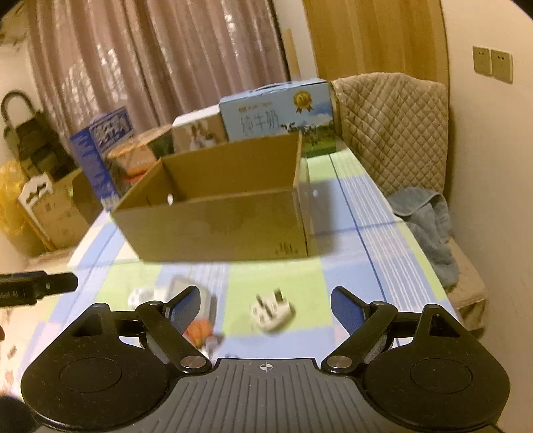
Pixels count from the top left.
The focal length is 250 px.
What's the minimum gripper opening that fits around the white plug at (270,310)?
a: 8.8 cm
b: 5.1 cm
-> b
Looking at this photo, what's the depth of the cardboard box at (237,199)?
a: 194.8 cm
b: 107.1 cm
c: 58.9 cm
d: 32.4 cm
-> d
